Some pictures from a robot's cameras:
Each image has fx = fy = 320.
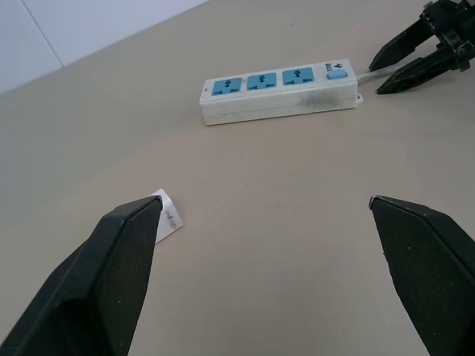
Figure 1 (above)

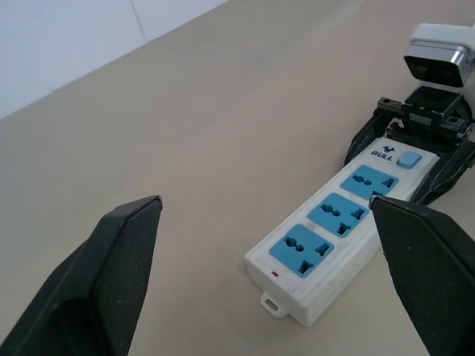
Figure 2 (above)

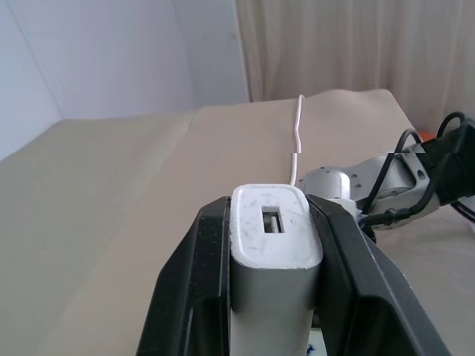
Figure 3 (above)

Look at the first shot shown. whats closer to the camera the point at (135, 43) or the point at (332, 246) The point at (332, 246)
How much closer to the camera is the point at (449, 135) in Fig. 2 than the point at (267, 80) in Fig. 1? 10.4 cm
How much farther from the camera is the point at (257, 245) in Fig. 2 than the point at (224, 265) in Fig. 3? 16.9 cm
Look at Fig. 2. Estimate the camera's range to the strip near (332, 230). 23.0 cm
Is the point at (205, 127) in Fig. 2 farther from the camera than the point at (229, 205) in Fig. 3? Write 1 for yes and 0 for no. 1
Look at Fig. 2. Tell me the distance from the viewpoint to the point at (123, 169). 37.9 cm
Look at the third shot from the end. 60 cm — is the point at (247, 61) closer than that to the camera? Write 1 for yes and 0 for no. 1
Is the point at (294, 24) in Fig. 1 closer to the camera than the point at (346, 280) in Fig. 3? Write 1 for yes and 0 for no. 0
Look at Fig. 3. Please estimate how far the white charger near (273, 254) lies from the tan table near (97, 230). 39.0 cm
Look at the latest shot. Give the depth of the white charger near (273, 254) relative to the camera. 7.1 cm
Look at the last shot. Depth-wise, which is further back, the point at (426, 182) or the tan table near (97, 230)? The tan table near (97, 230)
